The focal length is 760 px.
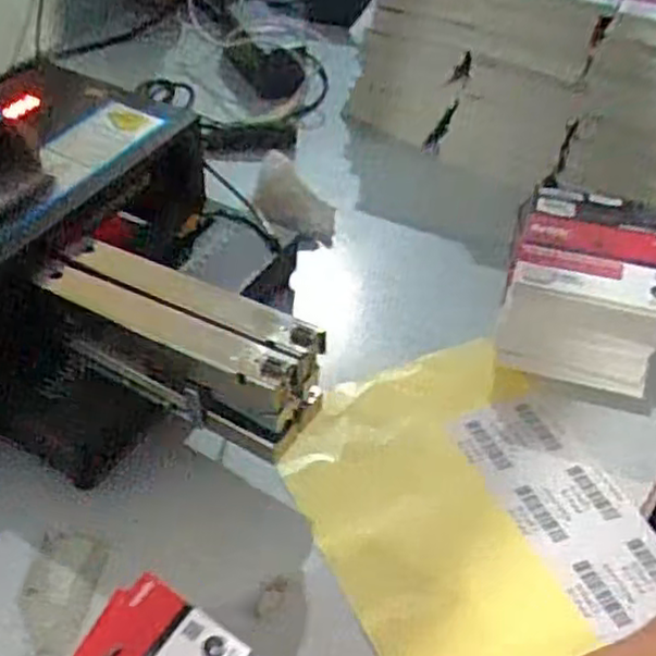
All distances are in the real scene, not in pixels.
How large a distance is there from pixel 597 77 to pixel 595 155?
0.216ft

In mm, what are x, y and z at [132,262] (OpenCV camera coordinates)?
(-125, -41, 482)

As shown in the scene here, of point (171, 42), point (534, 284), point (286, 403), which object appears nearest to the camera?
point (286, 403)

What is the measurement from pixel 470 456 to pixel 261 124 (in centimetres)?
42.4

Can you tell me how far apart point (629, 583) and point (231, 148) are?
0.518m

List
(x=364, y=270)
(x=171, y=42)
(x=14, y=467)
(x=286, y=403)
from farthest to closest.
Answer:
(x=171, y=42) → (x=364, y=270) → (x=14, y=467) → (x=286, y=403)

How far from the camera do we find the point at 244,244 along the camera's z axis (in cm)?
59.7

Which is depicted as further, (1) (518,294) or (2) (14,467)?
(1) (518,294)

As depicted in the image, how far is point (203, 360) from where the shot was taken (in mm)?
420

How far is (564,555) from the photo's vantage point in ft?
1.537

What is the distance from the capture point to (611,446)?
53.3 centimetres

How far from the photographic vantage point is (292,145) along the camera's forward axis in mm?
760

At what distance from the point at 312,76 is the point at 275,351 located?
0.480m

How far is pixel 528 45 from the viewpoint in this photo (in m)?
0.696

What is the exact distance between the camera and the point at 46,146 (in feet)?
1.784

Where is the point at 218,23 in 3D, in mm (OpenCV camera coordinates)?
(-131, -349, 929)

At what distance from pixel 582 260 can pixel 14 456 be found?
1.314ft

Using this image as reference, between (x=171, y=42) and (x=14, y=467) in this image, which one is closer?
(x=14, y=467)

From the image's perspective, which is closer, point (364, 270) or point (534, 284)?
point (534, 284)

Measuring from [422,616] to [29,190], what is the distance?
1.211 ft

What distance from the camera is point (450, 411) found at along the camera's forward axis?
54.8 centimetres

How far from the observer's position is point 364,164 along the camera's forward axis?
782mm

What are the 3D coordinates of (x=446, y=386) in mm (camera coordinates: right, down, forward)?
(85, 44, 564)
